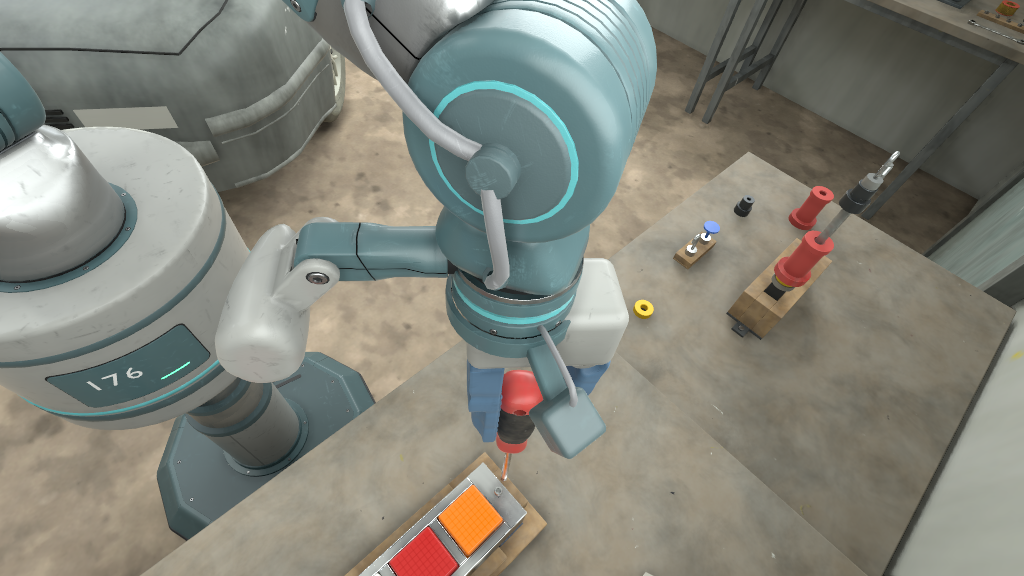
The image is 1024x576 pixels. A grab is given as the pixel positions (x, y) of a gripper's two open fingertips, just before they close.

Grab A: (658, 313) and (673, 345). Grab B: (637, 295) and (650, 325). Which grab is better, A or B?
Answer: B

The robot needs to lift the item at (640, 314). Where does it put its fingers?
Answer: [[628, 302], [657, 317]]

